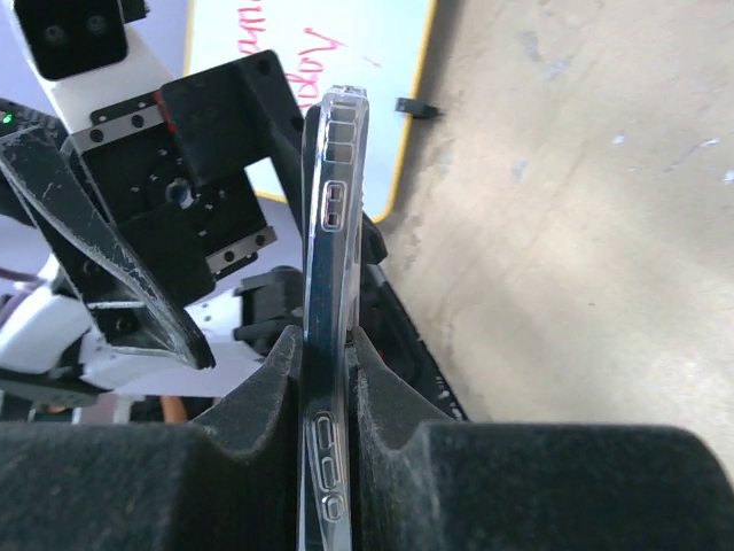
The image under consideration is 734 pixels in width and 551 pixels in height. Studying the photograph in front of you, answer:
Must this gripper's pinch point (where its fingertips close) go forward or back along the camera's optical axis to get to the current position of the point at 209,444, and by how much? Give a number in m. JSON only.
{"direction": "back", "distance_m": 0.109}

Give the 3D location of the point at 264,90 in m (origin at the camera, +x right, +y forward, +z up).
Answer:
(-0.050, 0.238, 0.089)

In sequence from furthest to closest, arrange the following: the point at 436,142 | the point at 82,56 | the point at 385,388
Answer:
the point at 436,142 > the point at 82,56 > the point at 385,388

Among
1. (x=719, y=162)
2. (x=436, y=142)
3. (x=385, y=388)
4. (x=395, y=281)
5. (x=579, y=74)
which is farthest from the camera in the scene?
(x=395, y=281)

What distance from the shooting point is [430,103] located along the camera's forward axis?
51.4 cm

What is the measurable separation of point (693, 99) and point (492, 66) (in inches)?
7.55

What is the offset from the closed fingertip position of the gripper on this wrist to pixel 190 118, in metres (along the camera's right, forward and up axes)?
(-0.072, 0.085, 0.093)

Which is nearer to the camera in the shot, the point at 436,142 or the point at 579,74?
the point at 579,74

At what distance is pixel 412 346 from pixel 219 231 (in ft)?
0.866

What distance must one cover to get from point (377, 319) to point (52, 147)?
0.371 metres

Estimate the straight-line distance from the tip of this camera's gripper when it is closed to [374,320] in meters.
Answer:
0.374

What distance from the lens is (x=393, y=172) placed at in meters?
0.520

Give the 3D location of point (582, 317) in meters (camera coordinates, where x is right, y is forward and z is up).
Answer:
(0.129, 0.310, -0.026)

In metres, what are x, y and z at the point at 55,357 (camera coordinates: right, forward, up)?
(-0.304, 0.460, -0.080)

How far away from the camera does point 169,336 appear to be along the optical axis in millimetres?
187

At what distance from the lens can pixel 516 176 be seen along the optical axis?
38.1cm

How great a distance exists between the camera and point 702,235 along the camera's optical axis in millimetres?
251

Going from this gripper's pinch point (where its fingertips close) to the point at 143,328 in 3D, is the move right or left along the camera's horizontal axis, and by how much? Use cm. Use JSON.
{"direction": "left", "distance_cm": 8.7}

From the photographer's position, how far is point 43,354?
0.447 meters

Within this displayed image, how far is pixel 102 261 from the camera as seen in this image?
18.4 cm

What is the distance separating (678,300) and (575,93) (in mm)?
155

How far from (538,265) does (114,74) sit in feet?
0.919

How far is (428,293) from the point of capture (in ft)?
1.567

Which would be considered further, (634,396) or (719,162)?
(634,396)

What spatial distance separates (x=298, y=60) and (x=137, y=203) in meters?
0.349

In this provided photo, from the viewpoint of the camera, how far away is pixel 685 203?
0.855 feet

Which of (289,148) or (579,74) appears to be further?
(579,74)
